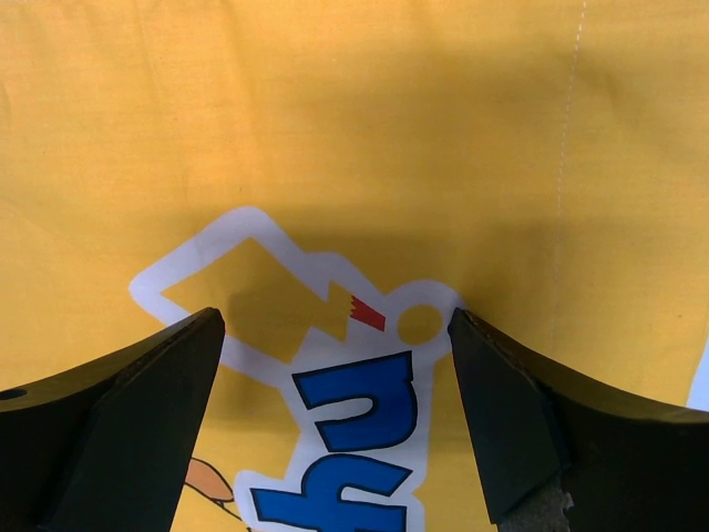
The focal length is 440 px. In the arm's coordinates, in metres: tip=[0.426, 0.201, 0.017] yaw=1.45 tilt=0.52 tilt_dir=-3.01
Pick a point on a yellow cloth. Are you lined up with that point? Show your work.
Yellow cloth: at (505, 152)
Where the gripper would land: (337, 318)
Gap right in the picture ≈ 0.049 m
Gap up in the picture ≈ 0.057 m
Picture right, in the arm's axes = (cos(yaw), sin(yaw)) = (cos(1.45), sin(1.45)) = (0.121, 0.993)
Picture up, in the arm's axes = (-sin(yaw), cos(yaw)) = (-0.993, 0.121)
Move = gap right × picture right + gap up × picture up = 0.049 × (0.121, 0.993) + 0.057 × (-0.993, 0.121) = (-0.051, 0.056) m
Goal = tip + move = (0.426, 0.201) + (-0.051, 0.056) = (0.375, 0.257) m
Length of the move = √((-0.051)² + 0.056²) = 0.076 m
Lined up (within 0.02 m)? 0.076 ≥ 0.02, so no
